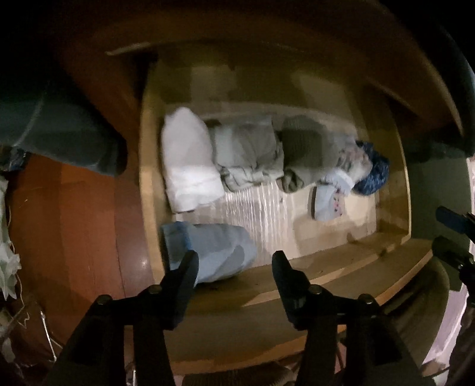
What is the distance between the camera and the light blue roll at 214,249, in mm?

156 mm

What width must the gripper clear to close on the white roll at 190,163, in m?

0.046 m

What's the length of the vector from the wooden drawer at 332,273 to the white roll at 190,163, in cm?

17.6 cm

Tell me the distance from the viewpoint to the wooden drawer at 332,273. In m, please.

0.160 m

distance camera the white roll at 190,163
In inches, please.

6.0 in

